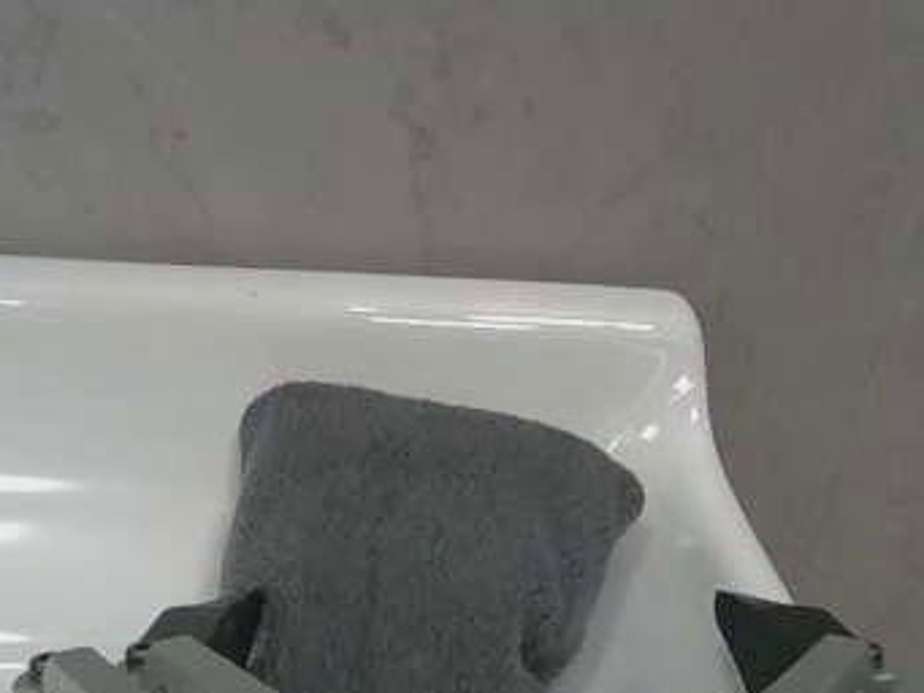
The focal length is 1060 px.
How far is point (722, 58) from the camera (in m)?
0.294
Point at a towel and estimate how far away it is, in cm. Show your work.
Position in the image: (421, 537)
Edge pixels: (232, 526), (599, 594)
Apparent span = sqrt((599 - 232)**2 + (594 - 526)**2) = 373 px
Physical span ~ 8.4 cm
Depth = focal length * physical span / apparent span = 1060 * 8.4 / 373 = 23.9 cm
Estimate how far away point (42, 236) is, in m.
0.301
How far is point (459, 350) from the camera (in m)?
0.298
